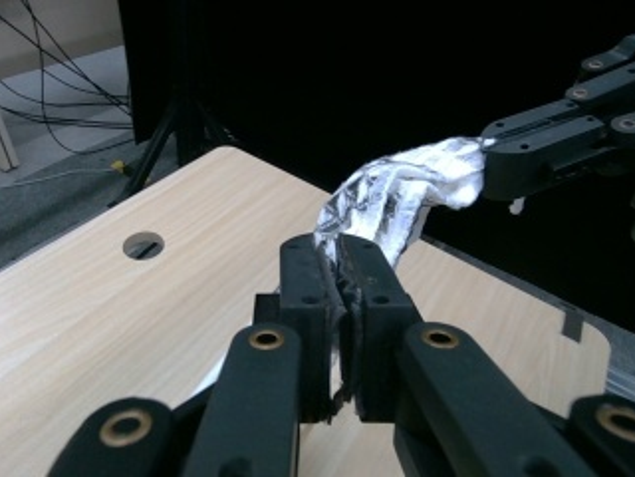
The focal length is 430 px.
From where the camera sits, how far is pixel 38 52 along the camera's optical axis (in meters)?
1.38

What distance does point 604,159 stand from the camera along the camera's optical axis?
162 millimetres

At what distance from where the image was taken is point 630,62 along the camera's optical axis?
7.29 inches

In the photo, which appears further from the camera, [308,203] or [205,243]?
[308,203]

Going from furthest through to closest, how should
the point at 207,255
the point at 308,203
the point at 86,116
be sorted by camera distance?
the point at 86,116
the point at 308,203
the point at 207,255

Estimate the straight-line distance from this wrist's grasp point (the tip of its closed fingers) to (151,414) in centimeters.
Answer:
6.5

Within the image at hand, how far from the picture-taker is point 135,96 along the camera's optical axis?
1.40 meters

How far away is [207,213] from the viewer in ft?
1.87

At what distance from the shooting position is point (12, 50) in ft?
4.29

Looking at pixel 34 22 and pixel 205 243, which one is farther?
pixel 34 22

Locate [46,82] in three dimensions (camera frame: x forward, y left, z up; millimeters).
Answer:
(1927, 1273, 734)

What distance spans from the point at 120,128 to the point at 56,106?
33.5 centimetres

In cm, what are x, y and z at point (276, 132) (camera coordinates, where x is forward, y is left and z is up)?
(137.0, 13.1, 34.0)

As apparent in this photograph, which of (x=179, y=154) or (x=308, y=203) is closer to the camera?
(x=308, y=203)

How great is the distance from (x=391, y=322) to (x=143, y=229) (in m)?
0.51

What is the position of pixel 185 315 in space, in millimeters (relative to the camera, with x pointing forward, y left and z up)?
(450, 141, -81)

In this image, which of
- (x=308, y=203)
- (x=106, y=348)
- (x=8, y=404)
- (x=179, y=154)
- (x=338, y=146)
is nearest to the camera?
(x=8, y=404)

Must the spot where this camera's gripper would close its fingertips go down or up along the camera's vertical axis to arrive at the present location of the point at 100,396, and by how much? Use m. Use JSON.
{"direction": "down", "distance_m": 0.136}

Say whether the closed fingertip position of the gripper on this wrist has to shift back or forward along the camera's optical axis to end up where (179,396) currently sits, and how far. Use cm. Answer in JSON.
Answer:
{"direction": "forward", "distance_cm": 27.3}

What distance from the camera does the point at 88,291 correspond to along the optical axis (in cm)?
45.2

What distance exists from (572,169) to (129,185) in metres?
1.48

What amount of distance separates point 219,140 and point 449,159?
1464 millimetres

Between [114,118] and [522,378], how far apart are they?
73.99 inches

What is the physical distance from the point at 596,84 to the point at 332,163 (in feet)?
3.75

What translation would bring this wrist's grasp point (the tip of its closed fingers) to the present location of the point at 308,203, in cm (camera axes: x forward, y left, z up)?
(50.6, 1.7, 5.6)

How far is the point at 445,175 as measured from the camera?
157mm

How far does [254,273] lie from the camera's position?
50.8 cm
